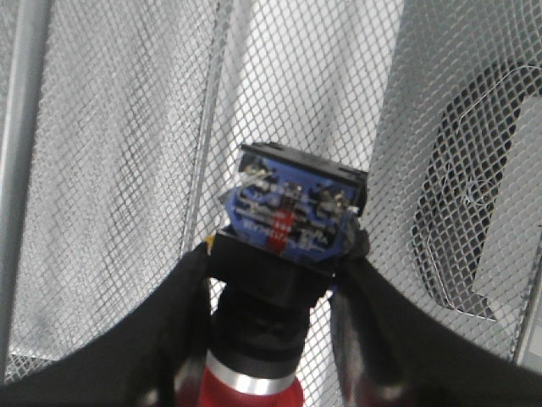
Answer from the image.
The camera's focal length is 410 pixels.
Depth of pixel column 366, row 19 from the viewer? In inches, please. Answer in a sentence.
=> Along the camera's viewing axis, pixel column 366, row 19 is 9.4 in out.
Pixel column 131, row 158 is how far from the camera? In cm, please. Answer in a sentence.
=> Pixel column 131, row 158 sits 25.6 cm from the camera.
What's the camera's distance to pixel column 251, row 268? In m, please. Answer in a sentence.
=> Looking through the camera, pixel column 251, row 268 is about 0.108 m away.
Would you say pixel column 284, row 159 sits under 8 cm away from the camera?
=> No.
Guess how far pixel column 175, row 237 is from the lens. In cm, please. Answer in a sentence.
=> Pixel column 175, row 237 appears at a camera distance of 27.0 cm.
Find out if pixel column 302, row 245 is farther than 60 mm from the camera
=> Yes.
